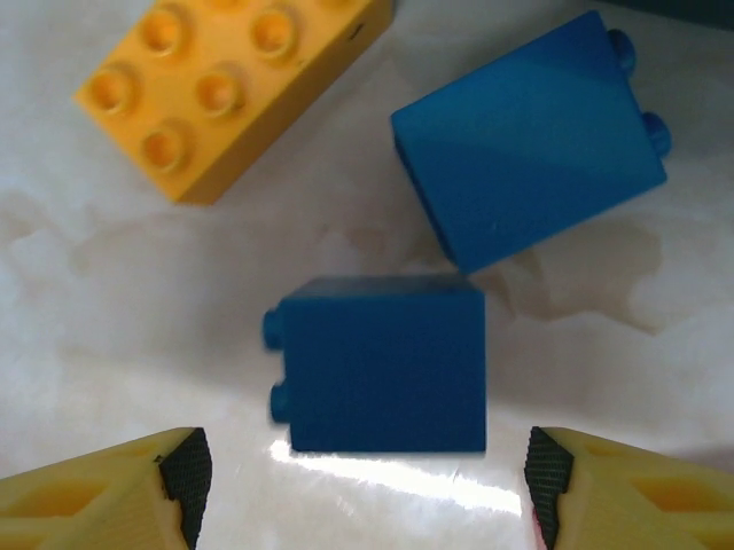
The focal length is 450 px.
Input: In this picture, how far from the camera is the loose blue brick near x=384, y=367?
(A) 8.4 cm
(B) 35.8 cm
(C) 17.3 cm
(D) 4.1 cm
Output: A
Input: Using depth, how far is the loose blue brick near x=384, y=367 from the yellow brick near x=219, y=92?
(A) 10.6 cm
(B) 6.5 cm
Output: B
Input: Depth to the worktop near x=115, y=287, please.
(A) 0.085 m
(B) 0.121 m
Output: B
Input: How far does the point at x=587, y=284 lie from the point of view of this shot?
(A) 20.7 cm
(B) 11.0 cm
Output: B
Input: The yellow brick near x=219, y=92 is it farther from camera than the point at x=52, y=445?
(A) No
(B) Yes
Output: A
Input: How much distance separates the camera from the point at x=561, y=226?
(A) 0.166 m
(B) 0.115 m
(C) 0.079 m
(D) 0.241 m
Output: C
